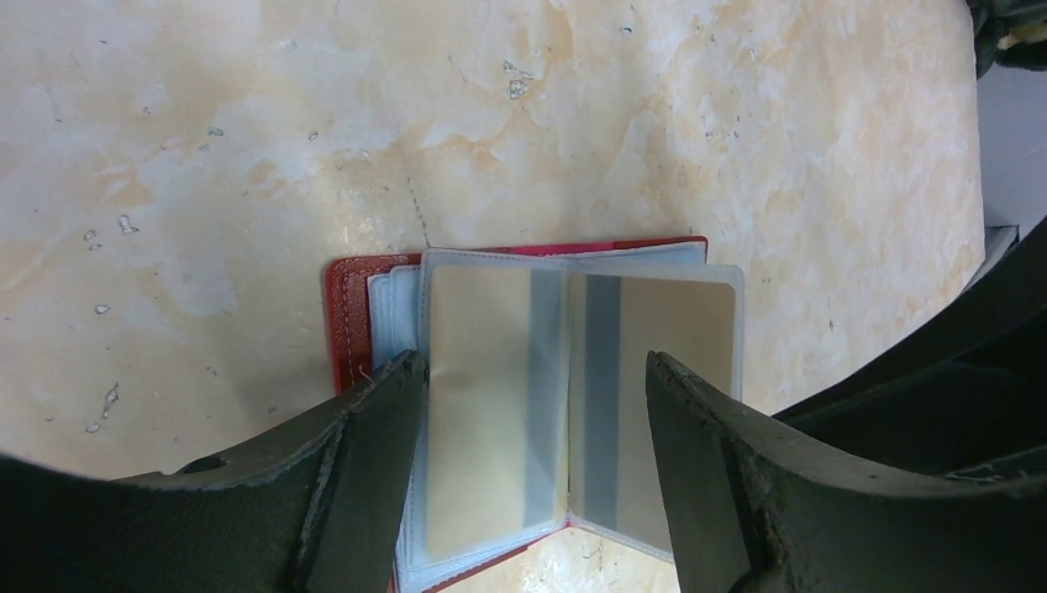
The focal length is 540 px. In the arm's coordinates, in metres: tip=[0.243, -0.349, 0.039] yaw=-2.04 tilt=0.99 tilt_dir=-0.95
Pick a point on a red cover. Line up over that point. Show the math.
Red cover: pixel (351, 271)
Spot straight below the gripper: (496, 357)
Gap right in the image ~ -0.041 m
Gap up in the image ~ 0.026 m
Image right, in the arm's axes = (cos(yaw), sin(yaw)) = (cos(-2.04), sin(-2.04)) = (-0.452, -0.892)
Image up, in the arm's axes = (-sin(yaw), cos(yaw)) = (0.892, -0.452)
Move = gap right * image right + gap up * image up = -0.041 * (-0.452, -0.892) + 0.026 * (0.892, -0.452) = (0.042, 0.025) m
New position = tip + move = (0.243, -0.349) + (0.042, 0.025) = (0.285, -0.324) m
Length of the move = sqrt(0.042**2 + 0.025**2) = 0.049 m
Already lined up (within 0.02 m)? 0.049 >= 0.02, so no
